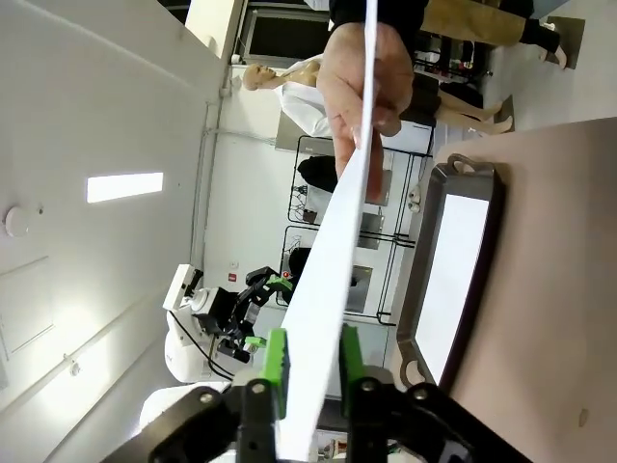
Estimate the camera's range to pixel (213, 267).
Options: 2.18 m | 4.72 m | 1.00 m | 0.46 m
4.72 m
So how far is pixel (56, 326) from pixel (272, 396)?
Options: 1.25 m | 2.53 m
2.53 m
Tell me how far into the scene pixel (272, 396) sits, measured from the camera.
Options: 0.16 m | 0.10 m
0.10 m
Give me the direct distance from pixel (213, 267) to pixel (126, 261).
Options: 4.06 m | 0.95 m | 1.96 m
1.96 m
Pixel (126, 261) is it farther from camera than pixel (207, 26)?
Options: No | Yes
No
